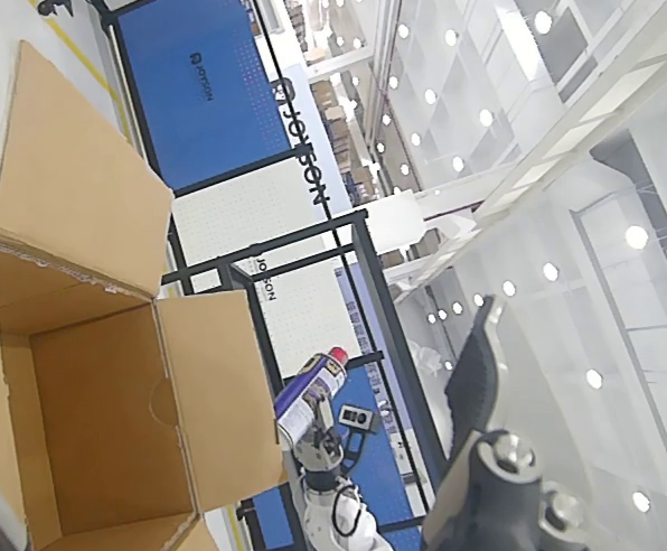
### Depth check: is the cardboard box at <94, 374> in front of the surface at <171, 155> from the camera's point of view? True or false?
True

